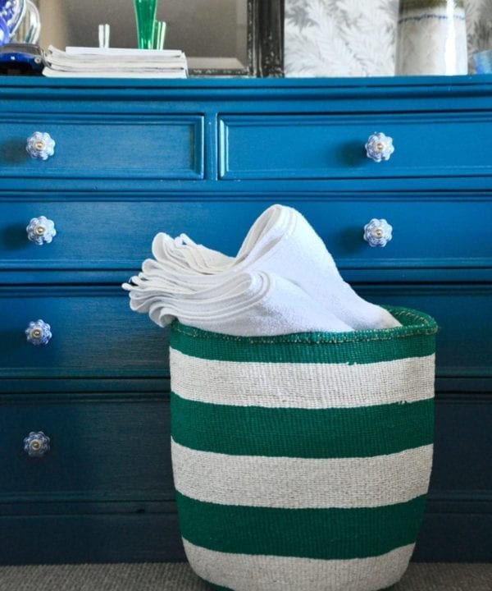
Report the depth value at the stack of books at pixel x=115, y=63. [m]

2.10 m

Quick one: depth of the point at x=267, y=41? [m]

2.54 m

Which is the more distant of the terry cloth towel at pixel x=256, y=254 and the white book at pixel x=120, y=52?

the white book

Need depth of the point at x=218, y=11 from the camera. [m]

2.51 m

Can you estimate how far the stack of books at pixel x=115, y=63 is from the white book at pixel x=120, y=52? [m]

0.02 m

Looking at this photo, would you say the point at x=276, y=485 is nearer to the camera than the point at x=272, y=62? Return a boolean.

true

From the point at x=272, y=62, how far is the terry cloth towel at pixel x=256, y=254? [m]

0.86 m

